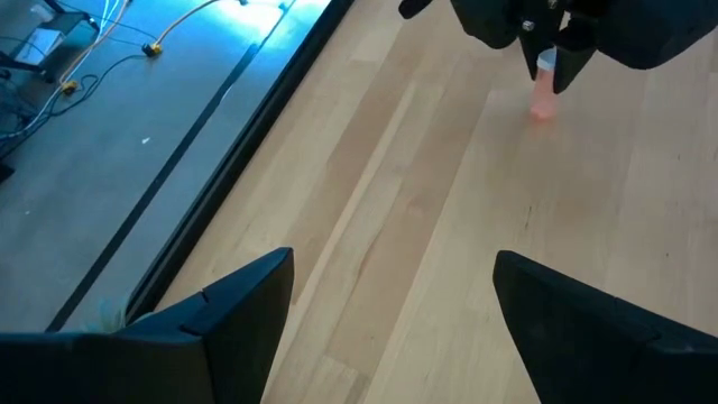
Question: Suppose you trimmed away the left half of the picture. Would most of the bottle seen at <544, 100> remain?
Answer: Yes.

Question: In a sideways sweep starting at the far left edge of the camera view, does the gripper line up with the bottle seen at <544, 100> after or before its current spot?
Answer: After.

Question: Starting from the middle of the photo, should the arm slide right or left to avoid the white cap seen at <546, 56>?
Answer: Left.

